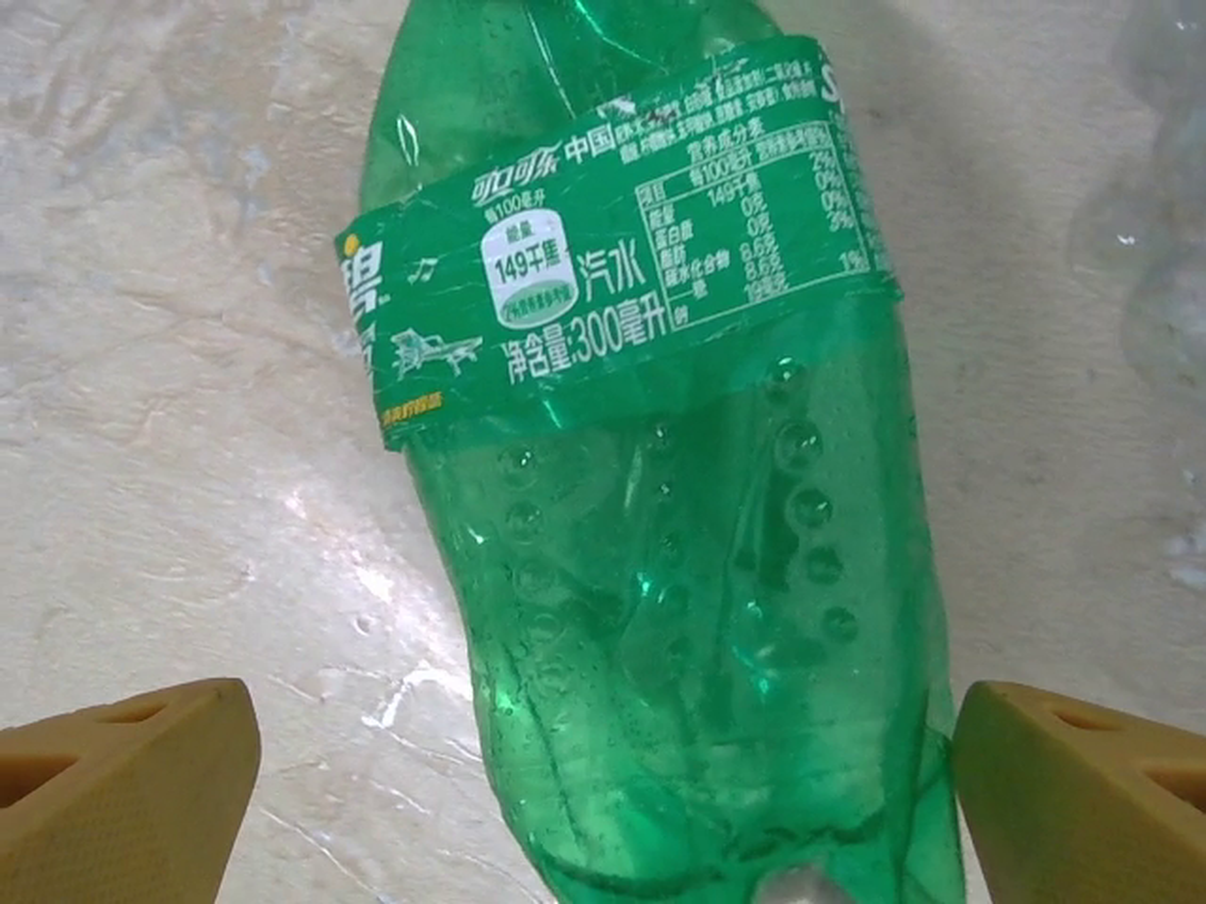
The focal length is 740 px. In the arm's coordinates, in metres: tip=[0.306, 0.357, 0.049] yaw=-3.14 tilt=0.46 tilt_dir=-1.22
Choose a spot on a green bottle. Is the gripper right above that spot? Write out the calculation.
Green bottle: pixel (660, 528)
Where the gripper would land: (639, 634)
Gap right in the picture ≈ 0.008 m
Gap up in the picture ≈ 0.024 m
Picture right, in the arm's axes = (cos(yaw), sin(yaw)) = (cos(-3.14), sin(-3.14)) = (-1.000, -0.002)
Picture up, in the arm's axes = (-sin(yaw), cos(yaw)) = (0.002, -1.000)
Move = gap right × picture right + gap up × picture up = 0.008 × (-1.000, -0.002) + 0.024 × (0.002, -1.000) = (-0.008, -0.024) m
New position = tip + move = (0.306, 0.357) + (-0.008, -0.024) = (0.298, 0.333) m
Distance to move = √((-0.008)² + (-0.024)²) = 0.025 m
Lined up (within 0.02 m)? 0.025 ≥ 0.02, so no
